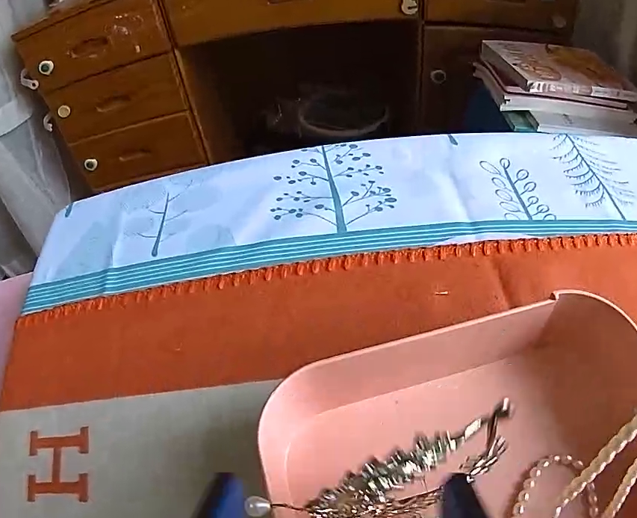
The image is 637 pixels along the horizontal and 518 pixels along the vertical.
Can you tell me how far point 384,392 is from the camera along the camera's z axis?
0.683 feet

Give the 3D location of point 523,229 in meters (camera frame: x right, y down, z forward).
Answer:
(0.133, -0.025, 0.281)

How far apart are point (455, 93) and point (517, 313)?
0.870m

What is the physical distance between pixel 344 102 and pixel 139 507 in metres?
1.171

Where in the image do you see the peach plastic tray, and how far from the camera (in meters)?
[599,327], 0.187 meters

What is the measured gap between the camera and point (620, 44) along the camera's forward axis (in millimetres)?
691

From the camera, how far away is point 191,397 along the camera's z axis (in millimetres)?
226

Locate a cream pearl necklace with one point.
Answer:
(636, 466)

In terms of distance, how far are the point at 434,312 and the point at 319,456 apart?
0.101 meters

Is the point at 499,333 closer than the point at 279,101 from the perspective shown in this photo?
Yes

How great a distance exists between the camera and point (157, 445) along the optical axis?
8.26 inches

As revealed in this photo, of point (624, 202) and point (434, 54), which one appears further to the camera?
point (434, 54)

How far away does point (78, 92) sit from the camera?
0.884 meters

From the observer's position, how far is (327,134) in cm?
111.3

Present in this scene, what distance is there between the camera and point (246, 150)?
1.247 metres

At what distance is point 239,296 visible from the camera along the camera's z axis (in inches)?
10.46

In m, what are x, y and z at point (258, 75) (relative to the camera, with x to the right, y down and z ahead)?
(-0.161, -0.509, 1.180)

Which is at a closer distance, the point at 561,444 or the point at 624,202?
the point at 561,444

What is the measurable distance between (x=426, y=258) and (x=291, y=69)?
1064mm
